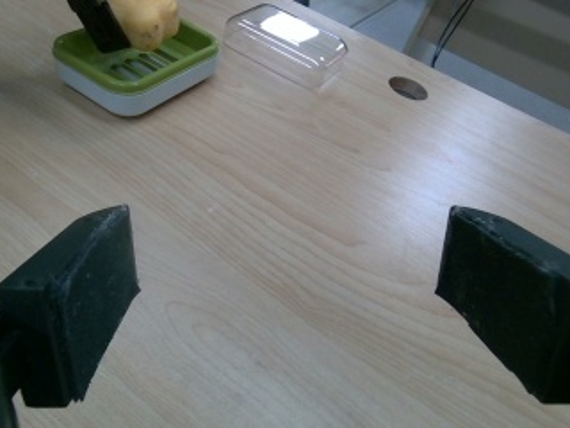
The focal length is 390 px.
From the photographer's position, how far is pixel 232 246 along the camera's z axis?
26.1 cm

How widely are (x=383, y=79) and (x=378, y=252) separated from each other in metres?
0.261

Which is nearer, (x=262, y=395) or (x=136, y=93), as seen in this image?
(x=262, y=395)

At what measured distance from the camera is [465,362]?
24.4 cm

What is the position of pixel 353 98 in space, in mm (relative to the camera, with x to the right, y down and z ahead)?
(73, -123, 419)

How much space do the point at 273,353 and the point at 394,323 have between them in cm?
8.3

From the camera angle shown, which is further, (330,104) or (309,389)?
(330,104)

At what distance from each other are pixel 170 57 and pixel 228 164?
0.471 feet

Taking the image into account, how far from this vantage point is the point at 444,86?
482 mm

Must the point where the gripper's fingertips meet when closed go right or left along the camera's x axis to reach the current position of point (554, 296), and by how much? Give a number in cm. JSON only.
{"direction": "right", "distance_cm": 4.4}

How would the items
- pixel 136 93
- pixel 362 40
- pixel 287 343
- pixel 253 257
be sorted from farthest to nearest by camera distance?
pixel 362 40
pixel 136 93
pixel 253 257
pixel 287 343

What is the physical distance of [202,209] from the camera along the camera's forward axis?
10.84 inches

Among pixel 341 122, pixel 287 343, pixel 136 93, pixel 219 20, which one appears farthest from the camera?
pixel 219 20

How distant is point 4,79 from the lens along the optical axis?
31.9cm

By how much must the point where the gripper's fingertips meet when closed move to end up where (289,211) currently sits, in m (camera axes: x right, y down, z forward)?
(0.000, -0.008, 0.180)

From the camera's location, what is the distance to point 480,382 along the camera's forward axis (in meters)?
0.238

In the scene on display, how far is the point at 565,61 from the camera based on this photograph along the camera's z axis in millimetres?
1395

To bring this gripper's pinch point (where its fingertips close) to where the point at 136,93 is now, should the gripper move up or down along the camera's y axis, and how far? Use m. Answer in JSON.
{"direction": "up", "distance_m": 0.101}

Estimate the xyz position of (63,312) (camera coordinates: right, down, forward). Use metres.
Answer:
(-0.036, 0.016, 0.061)

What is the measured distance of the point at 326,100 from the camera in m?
0.406

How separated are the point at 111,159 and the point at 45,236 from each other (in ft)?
0.257

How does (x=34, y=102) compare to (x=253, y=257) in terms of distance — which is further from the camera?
(x=34, y=102)

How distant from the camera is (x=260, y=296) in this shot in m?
0.241

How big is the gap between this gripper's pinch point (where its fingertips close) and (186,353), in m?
0.132

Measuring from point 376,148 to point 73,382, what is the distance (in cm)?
33.9

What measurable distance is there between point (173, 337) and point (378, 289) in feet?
0.448

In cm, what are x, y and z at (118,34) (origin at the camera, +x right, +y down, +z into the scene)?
(-12.9, -13.9, 29.3)
